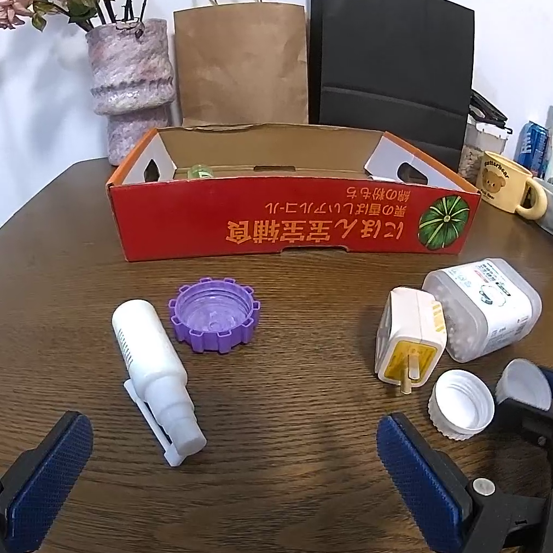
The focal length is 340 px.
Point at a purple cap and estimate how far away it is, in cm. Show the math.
Position in the image: (214, 315)
Opposite edges: (169, 314), (259, 316)
Size in pixels = √((259 - 169)² + (316 - 314)²) = 90 px
Real size ≈ 5.3 cm
Depth = focal length × real size / size in pixels = 340 × 5.3 / 90 = 20.0 cm
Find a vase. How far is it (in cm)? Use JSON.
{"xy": [129, 86], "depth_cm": 37.7}
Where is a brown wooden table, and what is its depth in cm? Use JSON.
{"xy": [236, 515], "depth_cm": 12.9}
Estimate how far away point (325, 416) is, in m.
0.166
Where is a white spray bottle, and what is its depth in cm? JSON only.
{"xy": [157, 370], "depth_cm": 15.9}
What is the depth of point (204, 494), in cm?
13.7
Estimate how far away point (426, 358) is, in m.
0.157
